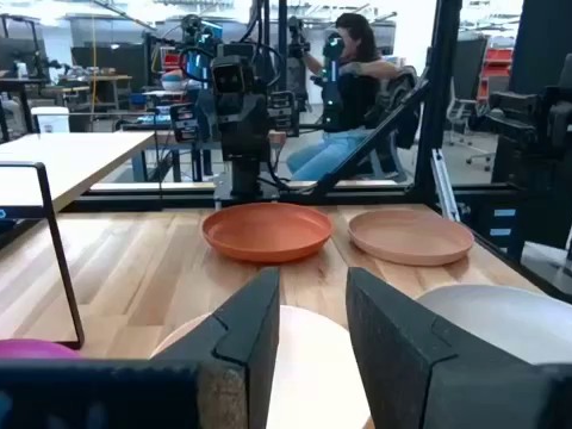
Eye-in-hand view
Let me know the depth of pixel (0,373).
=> Its depth is about 3.4 cm.
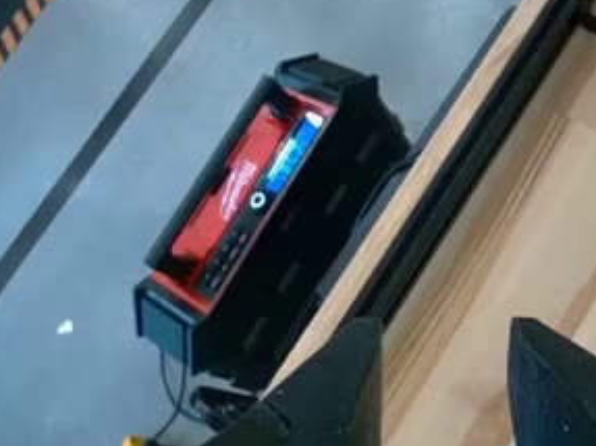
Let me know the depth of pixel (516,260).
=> Its depth is about 38.0 cm.
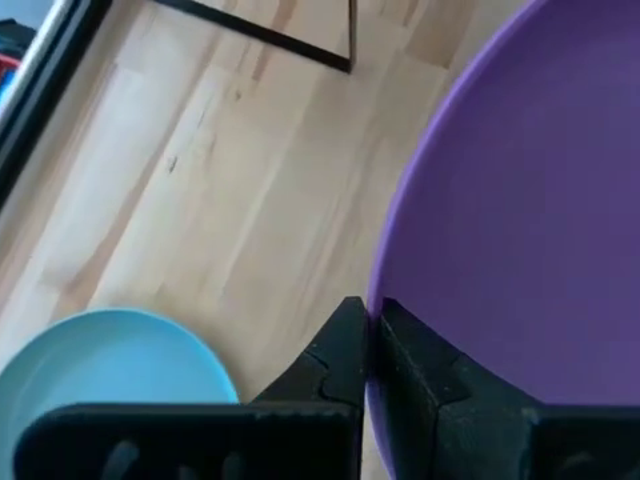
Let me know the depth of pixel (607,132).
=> Its depth is about 12.0 cm.
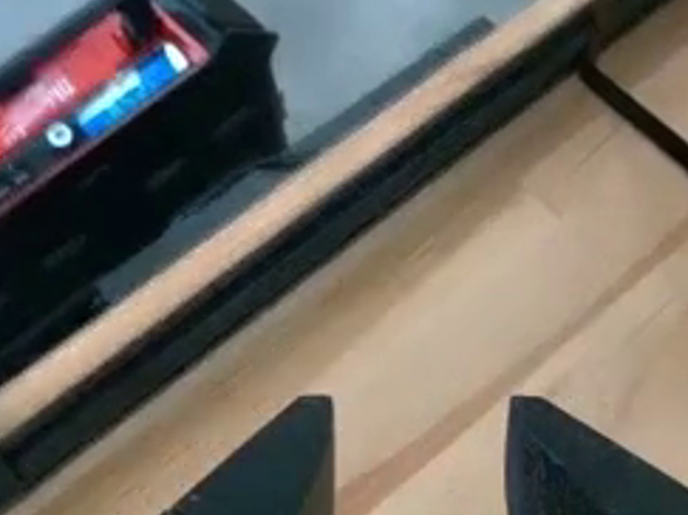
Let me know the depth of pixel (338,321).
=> Its depth is about 40.3 cm.
